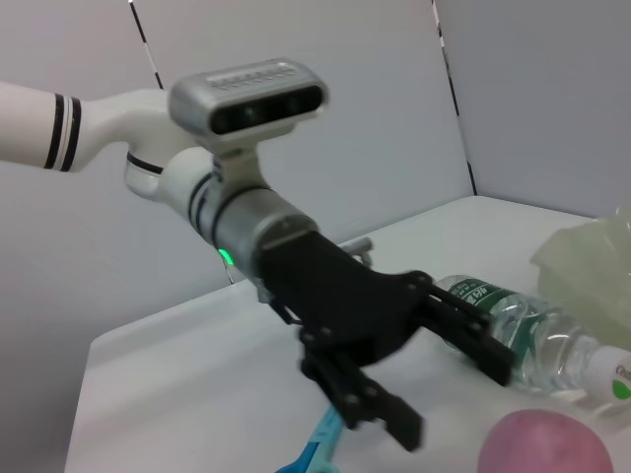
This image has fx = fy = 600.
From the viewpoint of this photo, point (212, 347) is 64.6 cm away.
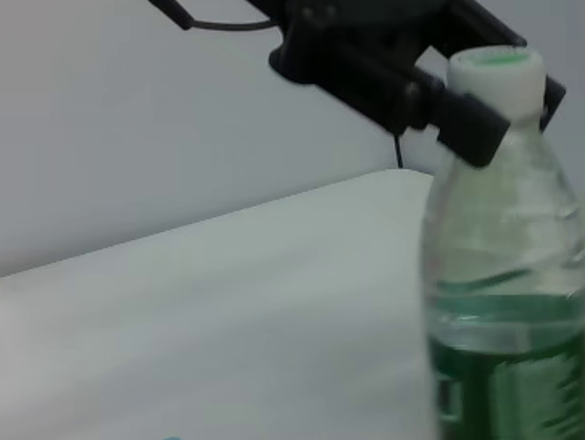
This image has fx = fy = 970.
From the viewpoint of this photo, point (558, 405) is 33.9 cm away.
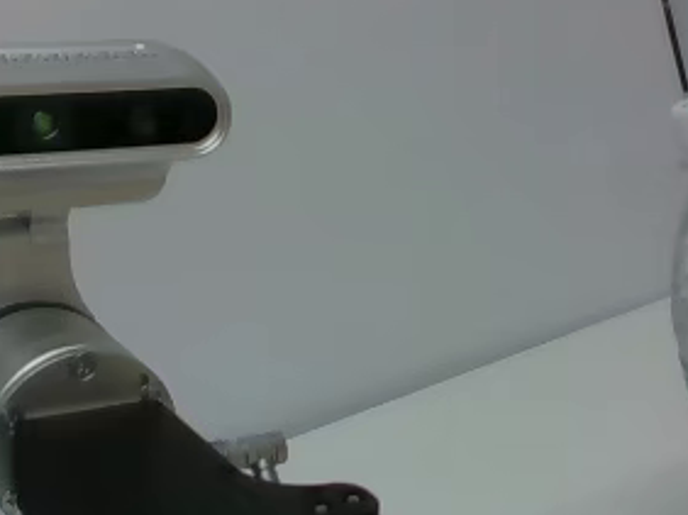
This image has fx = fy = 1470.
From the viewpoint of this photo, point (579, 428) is 75.3 cm away.
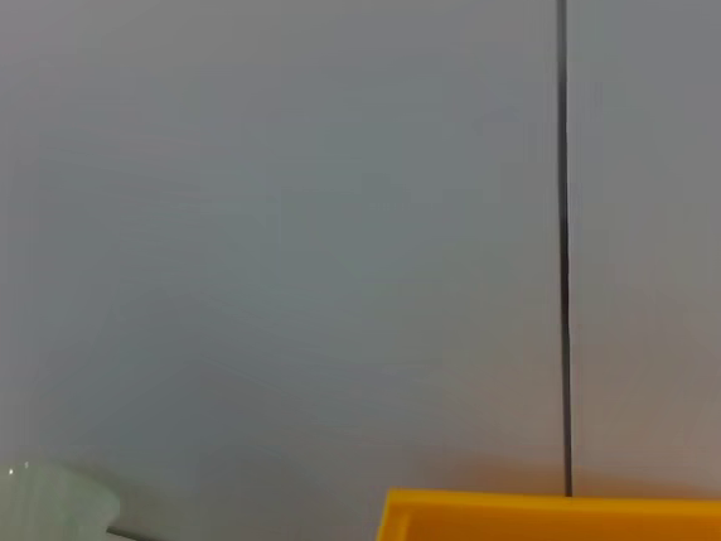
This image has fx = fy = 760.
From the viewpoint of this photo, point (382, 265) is 30.3 cm away.
